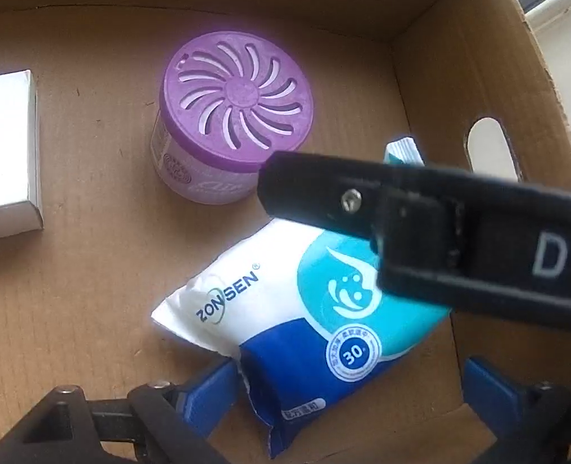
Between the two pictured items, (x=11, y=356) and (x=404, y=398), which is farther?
(x=404, y=398)

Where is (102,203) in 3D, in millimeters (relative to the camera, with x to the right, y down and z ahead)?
(-81, -13, 178)

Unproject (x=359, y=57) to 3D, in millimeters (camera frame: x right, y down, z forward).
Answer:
(46, -115, 264)

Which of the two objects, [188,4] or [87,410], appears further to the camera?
[188,4]

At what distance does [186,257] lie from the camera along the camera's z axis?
0.19m

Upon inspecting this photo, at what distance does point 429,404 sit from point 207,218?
0.507 ft

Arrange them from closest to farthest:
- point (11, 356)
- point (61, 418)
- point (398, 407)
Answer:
1. point (61, 418)
2. point (11, 356)
3. point (398, 407)

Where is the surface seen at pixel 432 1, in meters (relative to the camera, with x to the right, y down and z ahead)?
(0.087, -0.147, 0.232)

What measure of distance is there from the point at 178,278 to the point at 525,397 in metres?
0.14

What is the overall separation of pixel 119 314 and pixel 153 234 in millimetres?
38

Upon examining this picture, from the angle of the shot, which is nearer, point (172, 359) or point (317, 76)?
point (172, 359)

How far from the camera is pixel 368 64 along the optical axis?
266 millimetres

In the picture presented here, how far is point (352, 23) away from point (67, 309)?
0.23 m

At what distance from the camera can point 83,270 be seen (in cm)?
16.7

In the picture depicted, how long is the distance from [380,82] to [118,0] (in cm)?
17.1

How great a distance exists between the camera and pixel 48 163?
171 mm

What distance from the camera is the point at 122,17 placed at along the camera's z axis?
200 mm

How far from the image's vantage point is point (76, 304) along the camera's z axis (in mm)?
163

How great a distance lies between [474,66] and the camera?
213mm

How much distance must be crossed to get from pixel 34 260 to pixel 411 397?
7.78 inches

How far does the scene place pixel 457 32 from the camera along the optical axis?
0.22 metres

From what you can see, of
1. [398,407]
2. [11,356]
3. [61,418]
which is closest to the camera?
[61,418]

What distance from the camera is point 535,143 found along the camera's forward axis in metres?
0.18
